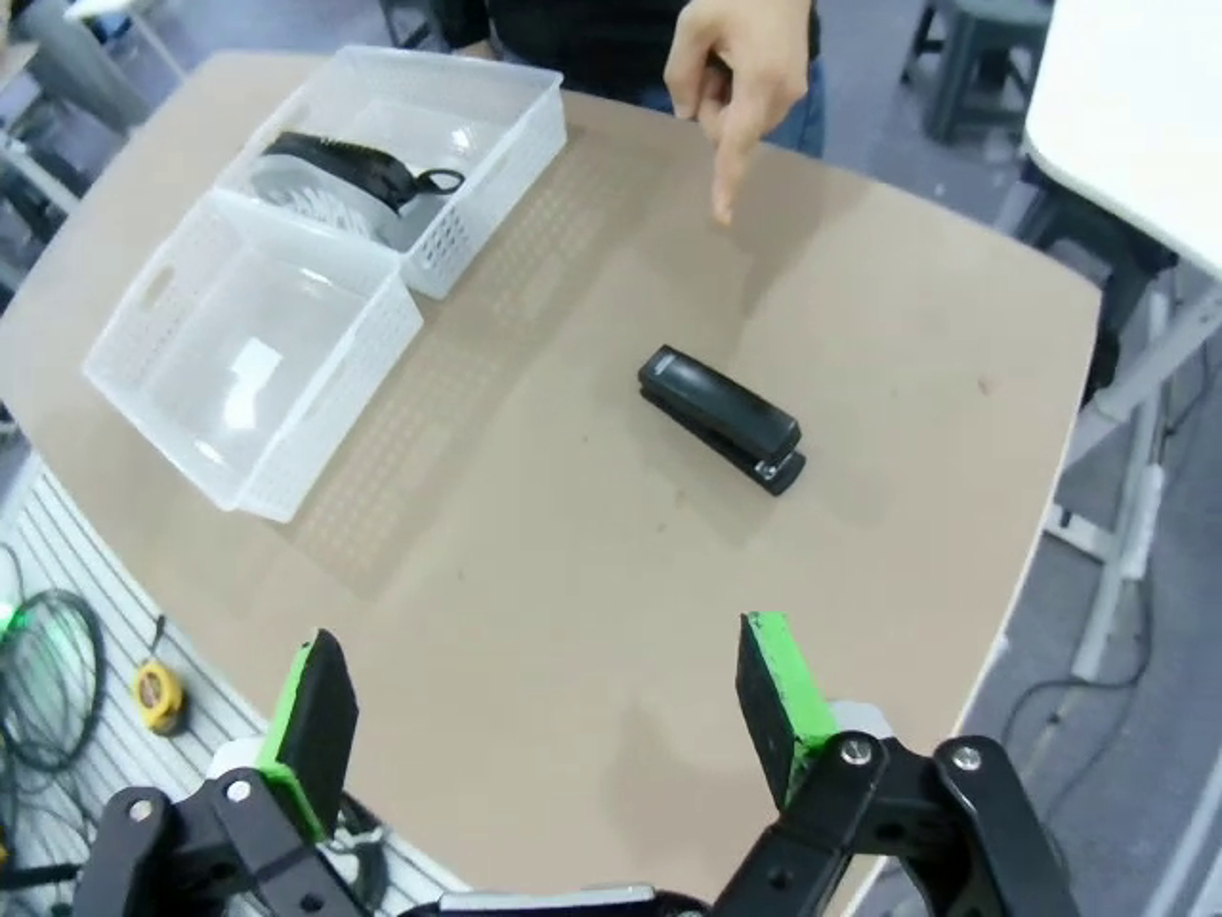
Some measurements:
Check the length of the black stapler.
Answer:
4.7 inches
